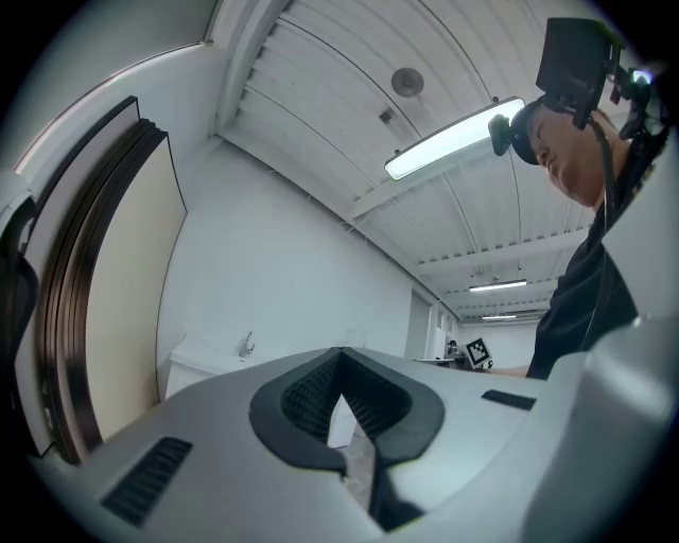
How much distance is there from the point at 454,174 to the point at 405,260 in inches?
73.09

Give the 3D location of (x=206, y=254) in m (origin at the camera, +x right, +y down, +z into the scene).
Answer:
(-1.236, -0.165, 1.231)

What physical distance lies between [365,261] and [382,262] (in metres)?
0.463

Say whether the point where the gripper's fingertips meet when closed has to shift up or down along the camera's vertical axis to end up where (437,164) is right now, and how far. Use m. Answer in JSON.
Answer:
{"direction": "up", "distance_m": 1.062}

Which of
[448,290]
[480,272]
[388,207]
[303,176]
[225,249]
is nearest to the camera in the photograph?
[225,249]

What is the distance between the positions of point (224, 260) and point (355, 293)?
172.0 cm

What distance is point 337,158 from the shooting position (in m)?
1.611

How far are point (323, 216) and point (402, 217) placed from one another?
1.167 metres

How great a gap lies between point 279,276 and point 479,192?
8.209 ft

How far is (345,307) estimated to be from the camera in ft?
7.059

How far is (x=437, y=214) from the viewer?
6.359 feet

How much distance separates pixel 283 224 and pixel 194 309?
4.207ft

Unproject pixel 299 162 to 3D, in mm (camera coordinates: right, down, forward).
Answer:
(-497, -1378, 1756)

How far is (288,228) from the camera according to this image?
181.3 centimetres

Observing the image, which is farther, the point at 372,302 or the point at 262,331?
the point at 372,302

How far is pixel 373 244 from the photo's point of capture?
9.128ft

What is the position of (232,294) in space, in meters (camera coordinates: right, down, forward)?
(-1.003, 0.215, 1.338)

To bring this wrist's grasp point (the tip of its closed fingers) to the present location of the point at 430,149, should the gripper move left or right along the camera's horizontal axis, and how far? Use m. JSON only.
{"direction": "right", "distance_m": 0.683}

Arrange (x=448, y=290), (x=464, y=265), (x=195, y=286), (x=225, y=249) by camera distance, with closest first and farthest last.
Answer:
(x=195, y=286), (x=225, y=249), (x=464, y=265), (x=448, y=290)

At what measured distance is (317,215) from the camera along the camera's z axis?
2115mm

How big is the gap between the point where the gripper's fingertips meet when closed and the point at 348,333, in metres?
1.756

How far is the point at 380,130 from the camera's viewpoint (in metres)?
1.210

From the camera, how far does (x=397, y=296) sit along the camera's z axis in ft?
9.792

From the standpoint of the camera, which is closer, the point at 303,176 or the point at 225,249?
the point at 225,249

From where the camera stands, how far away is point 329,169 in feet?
5.802

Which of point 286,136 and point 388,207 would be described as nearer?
point 286,136

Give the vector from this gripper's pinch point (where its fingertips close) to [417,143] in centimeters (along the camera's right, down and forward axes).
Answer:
(59.0, -103.3, 84.2)
